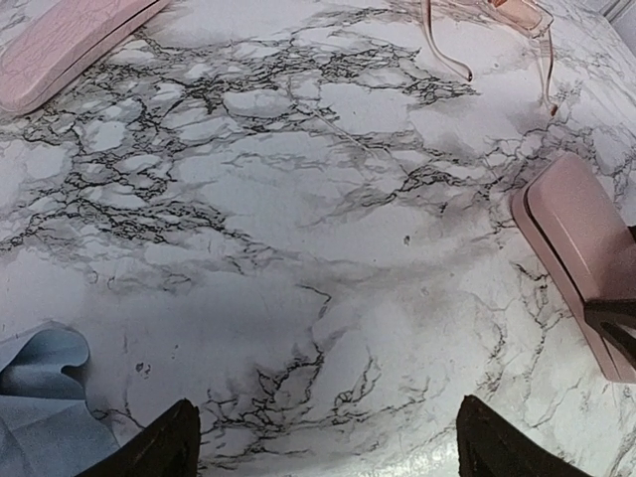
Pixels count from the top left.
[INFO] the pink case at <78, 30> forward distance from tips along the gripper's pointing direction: 0.121 m.
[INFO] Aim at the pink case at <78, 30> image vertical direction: Up.
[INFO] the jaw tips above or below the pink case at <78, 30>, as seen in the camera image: Below.
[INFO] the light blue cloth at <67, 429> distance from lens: 0.110 m.
